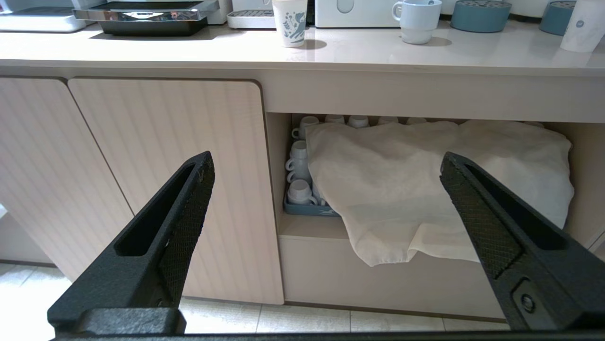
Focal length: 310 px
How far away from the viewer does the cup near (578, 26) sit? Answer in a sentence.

Along the camera's viewing axis, the cup near (578, 26) is 22.0 inches out.

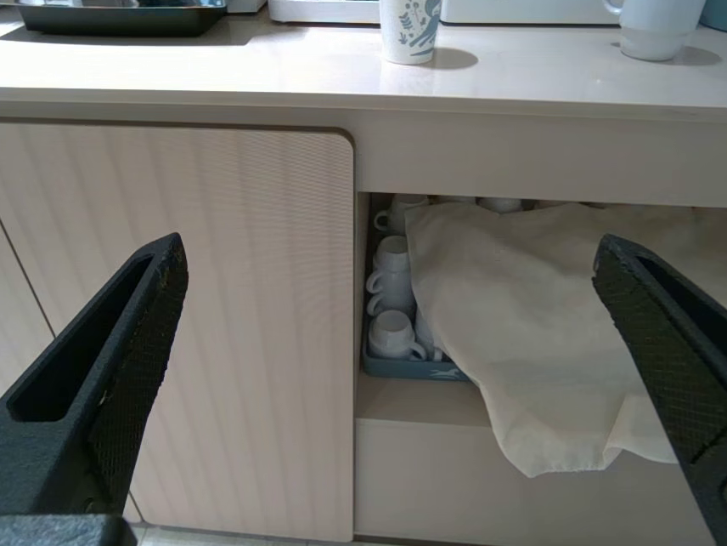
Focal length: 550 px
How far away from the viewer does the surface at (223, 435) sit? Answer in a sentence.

Along the camera's viewing axis, the surface at (223, 435) is 33.4 inches out.

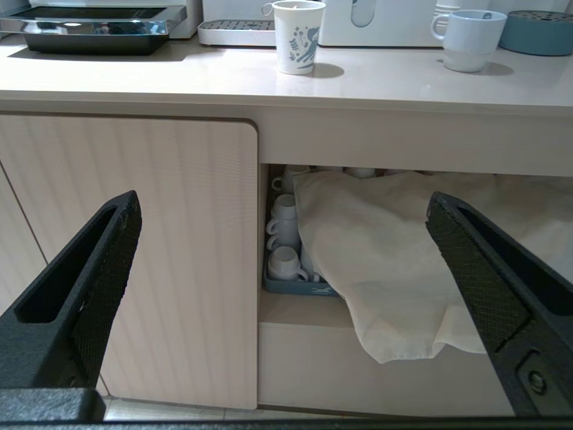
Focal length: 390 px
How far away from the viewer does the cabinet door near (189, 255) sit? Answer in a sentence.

Along the camera's viewing axis, the cabinet door near (189, 255) is 26.8 inches out.

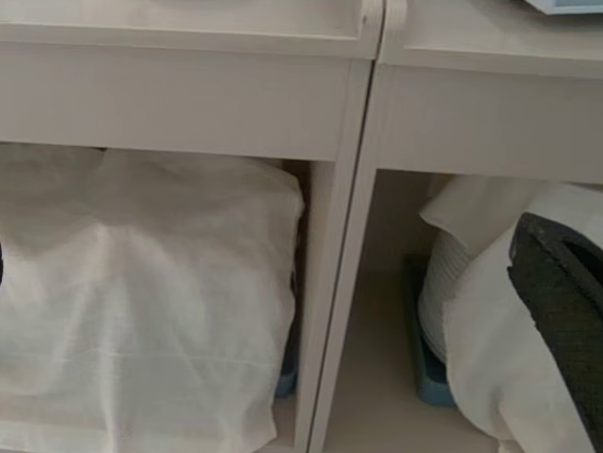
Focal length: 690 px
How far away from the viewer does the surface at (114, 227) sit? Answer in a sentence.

Along the camera's viewing axis, the surface at (114, 227) is 29.7 inches out.

